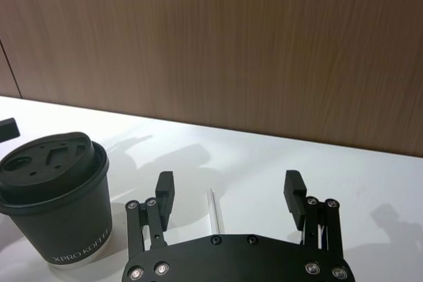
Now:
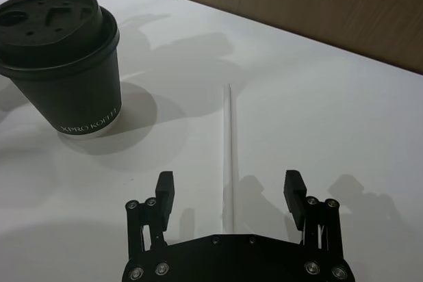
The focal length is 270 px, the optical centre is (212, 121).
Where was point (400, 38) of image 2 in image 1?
[349, 125]
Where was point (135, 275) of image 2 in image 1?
on the gripper
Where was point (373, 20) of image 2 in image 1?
[322, 114]
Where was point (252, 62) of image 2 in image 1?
[229, 165]
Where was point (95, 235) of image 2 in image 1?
out of view
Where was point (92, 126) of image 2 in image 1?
[84, 251]
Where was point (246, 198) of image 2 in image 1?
out of view
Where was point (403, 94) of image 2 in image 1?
[368, 171]
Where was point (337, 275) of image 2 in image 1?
on the gripper
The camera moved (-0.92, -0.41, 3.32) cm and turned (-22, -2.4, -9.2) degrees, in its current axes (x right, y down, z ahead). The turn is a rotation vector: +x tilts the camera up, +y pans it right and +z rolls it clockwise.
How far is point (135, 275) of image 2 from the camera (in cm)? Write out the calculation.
Match in image 1: it moves with the camera, so can't triangulate
Depth ≈ 10.0 cm
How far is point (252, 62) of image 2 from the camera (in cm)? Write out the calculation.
Match in image 1: (229, 165)
Lens distortion: small
With the camera's turn undone = (229, 165) rotated by (22, 2.4, 9.2) degrees = (242, 64)
Disparity in x = 242 − 252 = -10 px
Pixels from centre = 242 − 212 = 30 px
Depth = (focal length × move right − pixels from centre × move ahead) ÷ disparity = (270 × (-0.92) − 30 × 3.32) ÷ (-10) = (-248.4 − 99.6) ÷ (-10) = -348 ÷ (-10) = 34.8 cm
